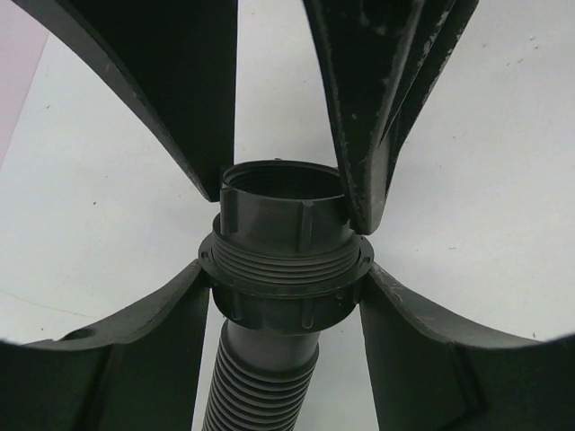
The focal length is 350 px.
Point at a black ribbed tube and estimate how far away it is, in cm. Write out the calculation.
Location: (250, 399)
Edges: (214, 373), (306, 391)
Size in pixels = sqrt((306 - 214)**2 + (391 - 373)**2) = 94 px
Real size ~ 4.0 cm
Distance = focal length * real size / size in pixels = 350 * 4.0 / 94 = 14.9 cm
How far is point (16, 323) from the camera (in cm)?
37.9
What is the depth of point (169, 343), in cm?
9.4
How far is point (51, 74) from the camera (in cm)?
50.1
